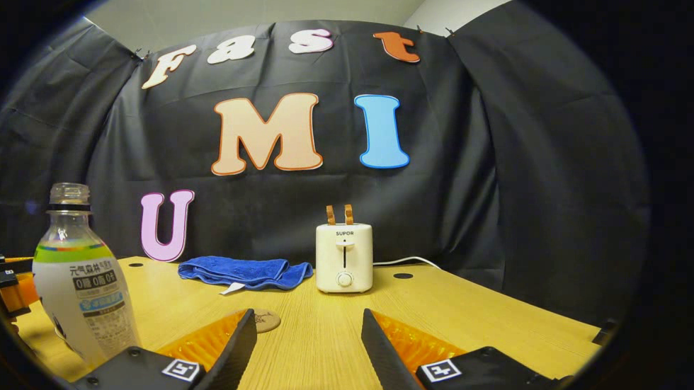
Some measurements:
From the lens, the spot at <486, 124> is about 0.658 m away.
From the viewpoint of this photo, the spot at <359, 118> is 0.672 m away.
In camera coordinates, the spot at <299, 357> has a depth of 0.200 m.
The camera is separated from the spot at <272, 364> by 0.175 m.
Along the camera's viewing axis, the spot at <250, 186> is 0.634 m out.
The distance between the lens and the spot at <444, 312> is 0.313 m.
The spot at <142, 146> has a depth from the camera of 0.611 m.
